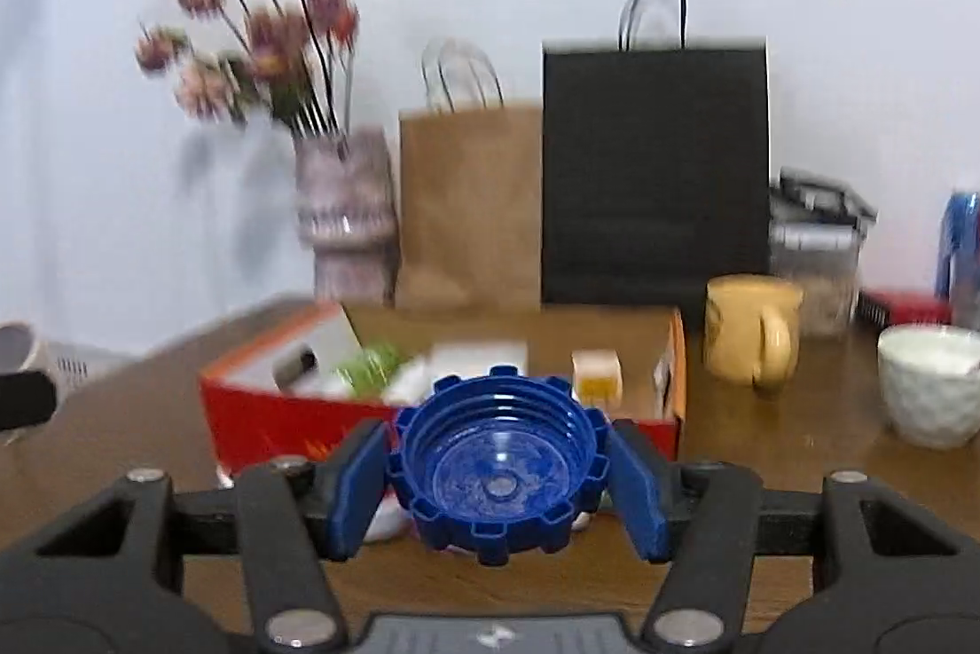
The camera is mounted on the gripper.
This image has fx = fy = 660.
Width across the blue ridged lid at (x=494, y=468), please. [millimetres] 43 mm
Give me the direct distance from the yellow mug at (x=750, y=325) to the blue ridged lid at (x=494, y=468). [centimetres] 48.9 cm
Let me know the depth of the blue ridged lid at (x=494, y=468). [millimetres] 138 mm
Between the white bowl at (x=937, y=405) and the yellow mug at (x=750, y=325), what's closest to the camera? The white bowl
